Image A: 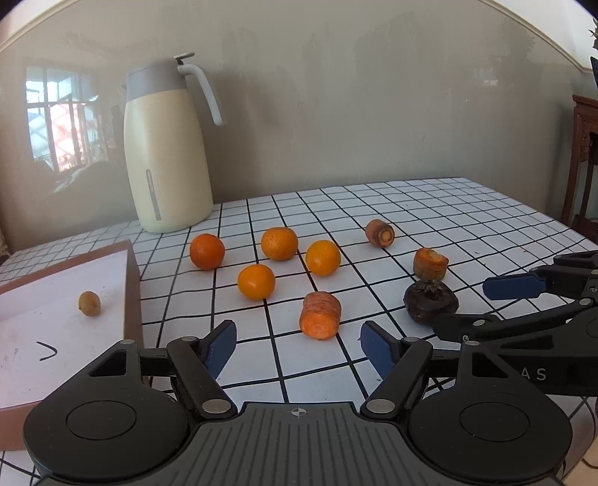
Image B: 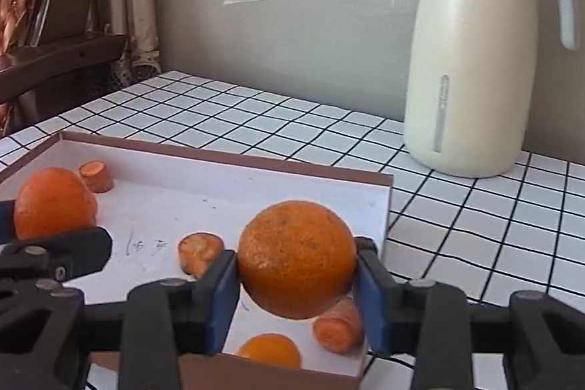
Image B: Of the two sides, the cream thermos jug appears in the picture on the right.
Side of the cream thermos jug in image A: left.
